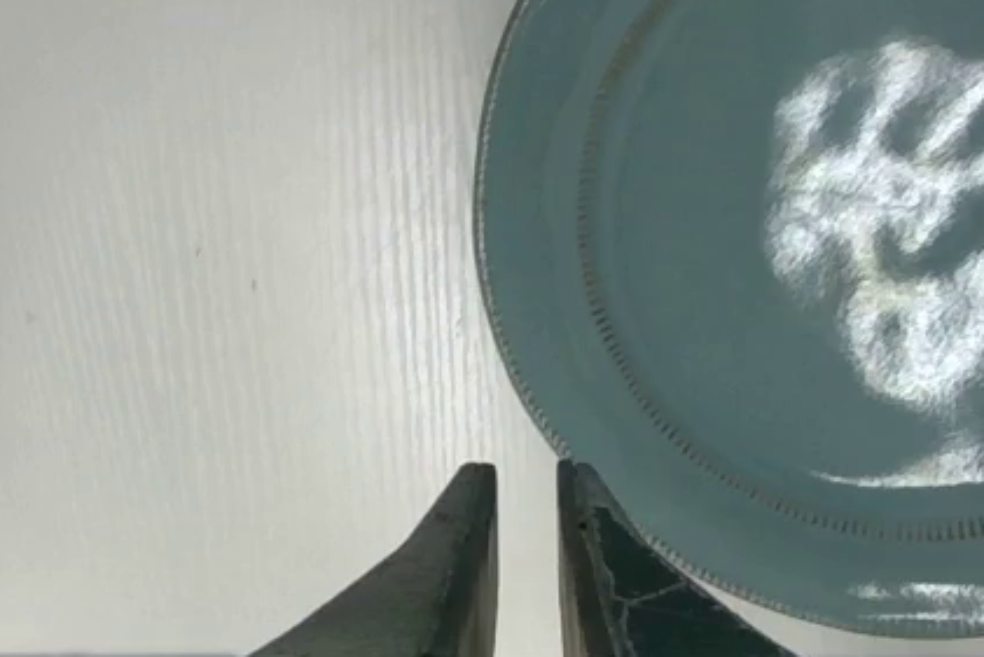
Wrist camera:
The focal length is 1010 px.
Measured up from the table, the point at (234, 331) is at 0.0 cm.
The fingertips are 14.2 cm off the table.
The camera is 27.6 cm above the table.
